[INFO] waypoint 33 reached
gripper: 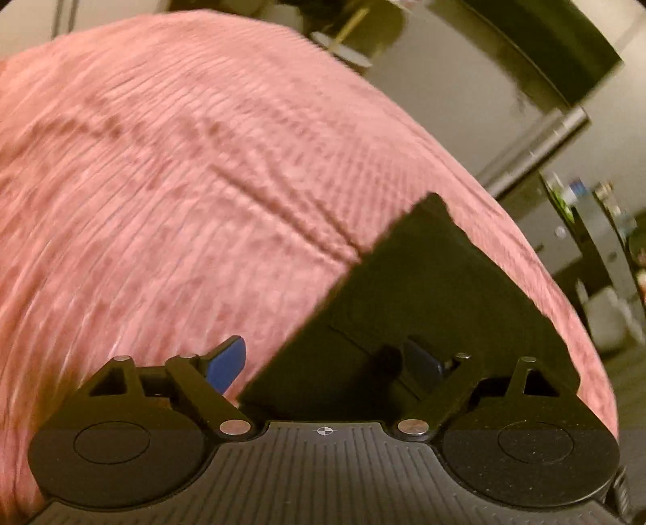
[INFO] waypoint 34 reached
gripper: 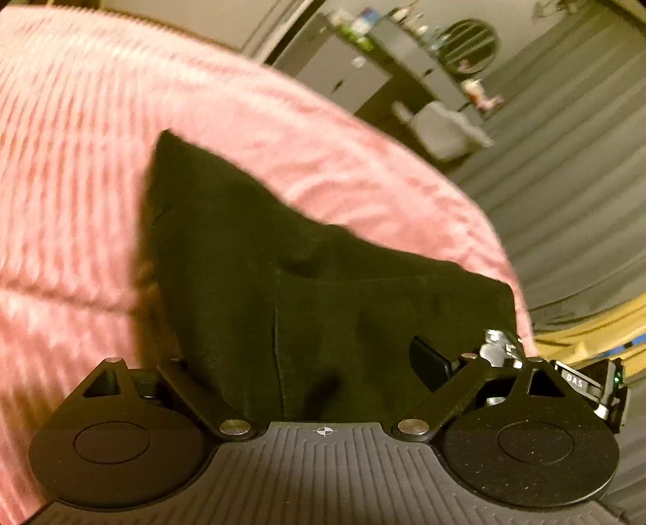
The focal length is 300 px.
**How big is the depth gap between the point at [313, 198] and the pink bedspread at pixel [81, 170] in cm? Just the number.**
15.8

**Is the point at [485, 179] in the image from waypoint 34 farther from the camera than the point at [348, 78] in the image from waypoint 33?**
yes

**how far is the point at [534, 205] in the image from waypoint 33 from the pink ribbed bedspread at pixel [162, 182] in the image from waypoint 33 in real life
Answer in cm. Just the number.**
157.0

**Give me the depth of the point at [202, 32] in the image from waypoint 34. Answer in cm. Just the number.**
116.4

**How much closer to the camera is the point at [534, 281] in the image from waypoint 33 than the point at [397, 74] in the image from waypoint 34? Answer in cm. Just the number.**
85.6

